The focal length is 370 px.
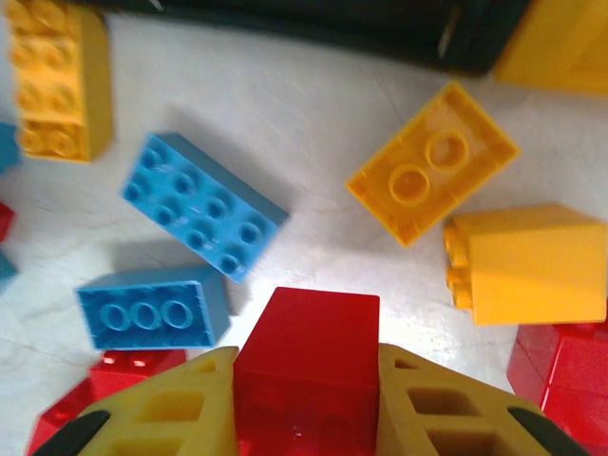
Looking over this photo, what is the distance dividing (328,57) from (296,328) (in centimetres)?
10.6

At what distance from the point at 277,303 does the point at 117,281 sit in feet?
0.358

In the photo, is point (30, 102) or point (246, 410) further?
point (30, 102)

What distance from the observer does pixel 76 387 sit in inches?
8.00

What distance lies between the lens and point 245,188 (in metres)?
0.156

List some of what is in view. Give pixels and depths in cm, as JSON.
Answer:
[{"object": "red lego", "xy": [310, 328], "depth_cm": 8.4}]

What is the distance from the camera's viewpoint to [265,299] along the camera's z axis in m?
0.175

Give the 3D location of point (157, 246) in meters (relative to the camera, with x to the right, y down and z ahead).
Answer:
(-0.069, 0.008, 0.181)

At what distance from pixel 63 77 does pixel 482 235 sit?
0.167 meters

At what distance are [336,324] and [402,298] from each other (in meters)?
0.084

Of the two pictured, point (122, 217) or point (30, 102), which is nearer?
point (30, 102)

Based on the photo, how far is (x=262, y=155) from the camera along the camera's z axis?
6.21 inches

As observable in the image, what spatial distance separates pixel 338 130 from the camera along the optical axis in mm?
148

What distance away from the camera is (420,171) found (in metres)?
0.125

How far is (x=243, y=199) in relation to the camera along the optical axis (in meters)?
0.145

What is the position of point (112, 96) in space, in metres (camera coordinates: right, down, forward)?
(-0.083, -0.059, 0.165)

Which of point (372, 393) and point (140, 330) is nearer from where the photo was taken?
point (372, 393)

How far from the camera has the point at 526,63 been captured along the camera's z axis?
98 mm
